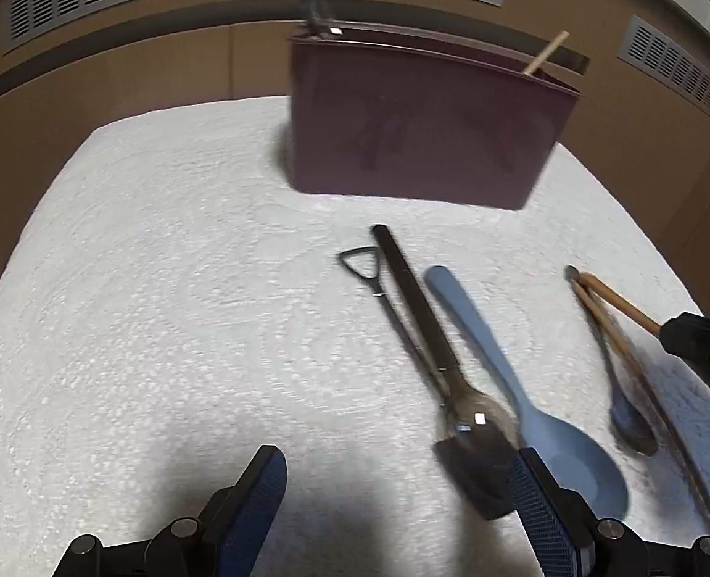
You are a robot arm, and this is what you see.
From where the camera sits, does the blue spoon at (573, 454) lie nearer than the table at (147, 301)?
Yes.
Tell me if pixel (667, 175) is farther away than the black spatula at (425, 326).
Yes.
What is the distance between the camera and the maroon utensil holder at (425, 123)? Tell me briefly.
About 214 millimetres.
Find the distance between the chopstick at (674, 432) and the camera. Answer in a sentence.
The depth is 145 millimetres.
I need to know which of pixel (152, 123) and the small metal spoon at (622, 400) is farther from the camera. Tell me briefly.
Pixel (152, 123).
